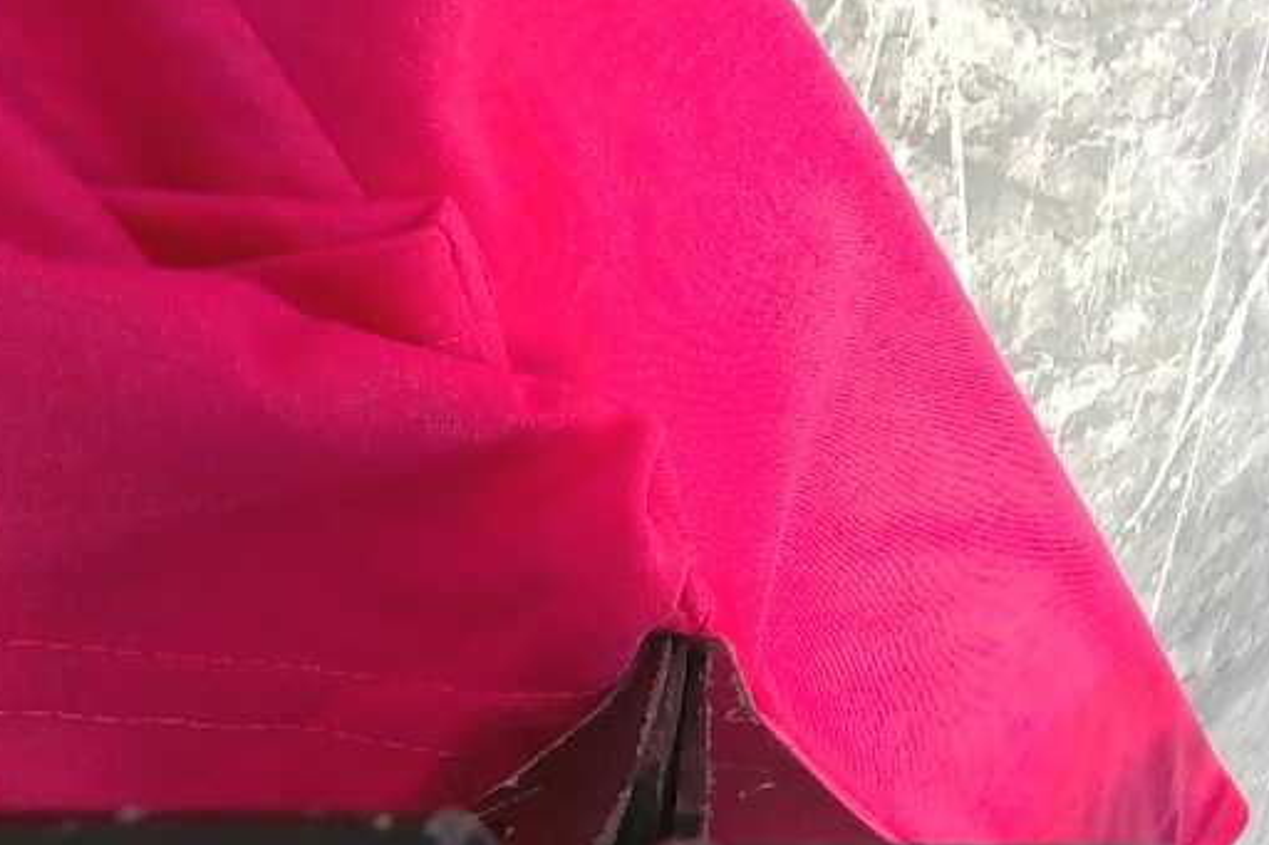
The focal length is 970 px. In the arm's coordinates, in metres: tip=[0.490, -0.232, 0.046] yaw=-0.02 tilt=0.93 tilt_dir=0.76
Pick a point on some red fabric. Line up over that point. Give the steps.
Red fabric: at (447, 315)
Going straight down, the gripper lands at: (607, 614)
Error right in the picture ≈ -0.029 m
Error up in the picture ≈ 0.050 m
Picture right, in the arm's axes = (cos(yaw), sin(yaw)) = (cos(-0.02), sin(-0.02)) = (1.000, -0.020)
Picture up, in the arm's axes = (-sin(yaw), cos(yaw)) = (0.020, 1.000)
Move = error right × picture right + error up × picture up = -0.029 × (1.000, -0.020) + 0.050 × (0.020, 1.000) = (-0.028, 0.051) m
New position = tip + move = (0.490, -0.232) + (-0.028, 0.051) = (0.462, -0.181) m
Distance to move = √((-0.028)² + 0.051²) = 0.058 m
Lined up to begin with (within 0.02 m)? 0.058 ≥ 0.02, so no
